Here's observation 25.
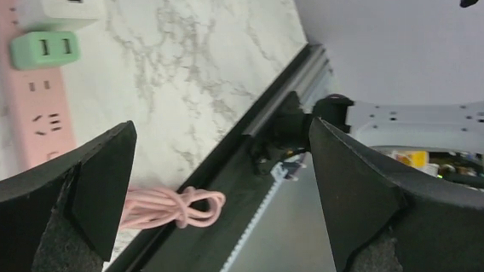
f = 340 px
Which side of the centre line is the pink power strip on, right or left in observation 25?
left
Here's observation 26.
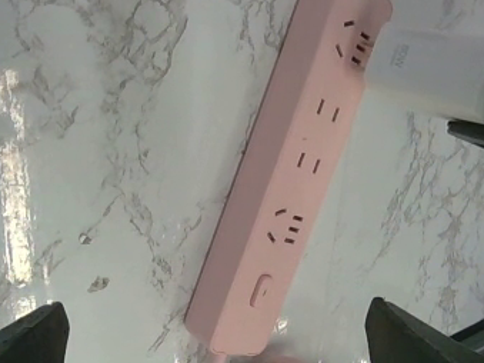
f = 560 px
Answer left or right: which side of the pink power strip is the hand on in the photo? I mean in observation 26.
left
